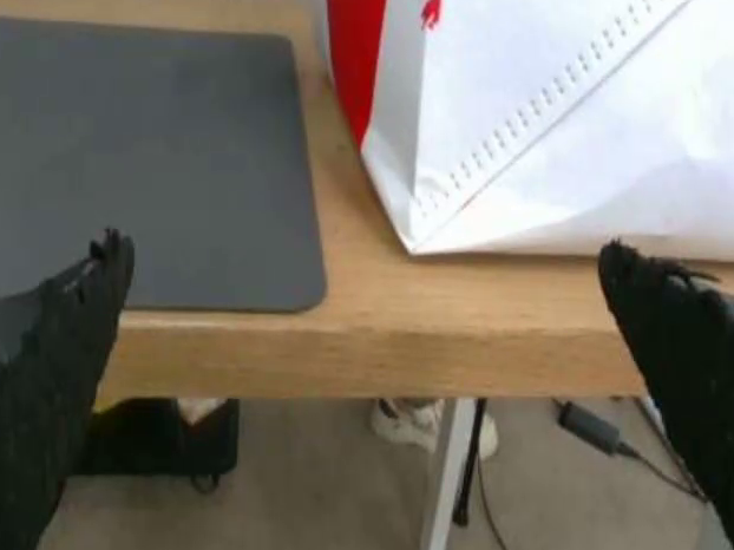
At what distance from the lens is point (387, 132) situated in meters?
0.229

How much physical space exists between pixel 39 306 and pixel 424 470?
1238 millimetres

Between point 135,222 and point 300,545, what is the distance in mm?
937

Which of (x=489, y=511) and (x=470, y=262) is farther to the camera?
(x=489, y=511)

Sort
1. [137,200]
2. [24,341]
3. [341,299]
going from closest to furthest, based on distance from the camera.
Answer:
[24,341]
[341,299]
[137,200]

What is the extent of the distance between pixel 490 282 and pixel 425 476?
1.096 metres

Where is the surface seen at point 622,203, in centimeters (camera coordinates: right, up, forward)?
(9.6, 2.0, 22.3)

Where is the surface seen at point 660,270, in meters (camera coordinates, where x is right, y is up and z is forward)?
(0.055, 0.001, 0.112)

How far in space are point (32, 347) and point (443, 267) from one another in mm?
161

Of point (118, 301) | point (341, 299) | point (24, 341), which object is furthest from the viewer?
point (341, 299)

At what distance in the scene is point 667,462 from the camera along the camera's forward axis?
4.700ft

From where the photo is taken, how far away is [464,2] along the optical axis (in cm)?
20.4

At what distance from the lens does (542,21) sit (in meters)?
0.205

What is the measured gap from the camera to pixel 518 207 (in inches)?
8.68

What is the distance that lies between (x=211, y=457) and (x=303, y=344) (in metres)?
1.043

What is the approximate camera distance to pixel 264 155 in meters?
0.302

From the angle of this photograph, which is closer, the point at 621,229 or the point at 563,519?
the point at 621,229

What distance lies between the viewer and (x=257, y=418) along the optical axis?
1305mm

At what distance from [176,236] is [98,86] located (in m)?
0.183

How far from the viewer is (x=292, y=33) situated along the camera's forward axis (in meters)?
0.542

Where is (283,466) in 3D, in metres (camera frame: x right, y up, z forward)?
(-0.181, -0.308, 1.215)

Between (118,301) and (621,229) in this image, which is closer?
(118,301)

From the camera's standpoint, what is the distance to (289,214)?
25.1 cm
